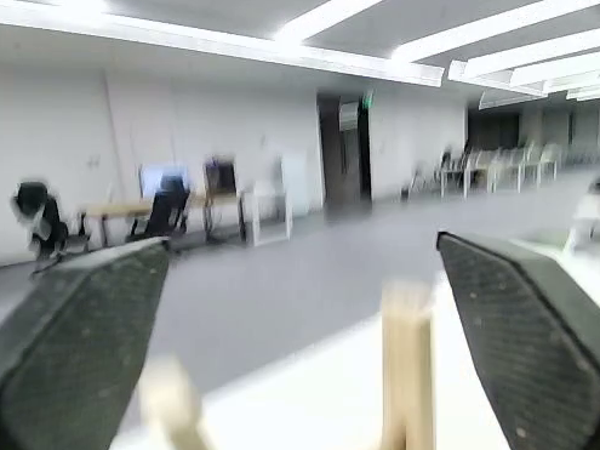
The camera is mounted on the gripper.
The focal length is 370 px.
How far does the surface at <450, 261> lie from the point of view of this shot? approx. 0.093 m
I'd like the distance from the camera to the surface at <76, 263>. approx. 0.066 m
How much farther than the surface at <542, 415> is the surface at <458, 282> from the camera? approx. 0.028 m
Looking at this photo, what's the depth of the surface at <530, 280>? approx. 0.067 m
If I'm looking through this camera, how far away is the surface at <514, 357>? approx. 0.069 m
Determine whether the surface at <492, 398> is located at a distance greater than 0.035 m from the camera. yep
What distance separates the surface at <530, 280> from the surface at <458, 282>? approx. 0.023 m
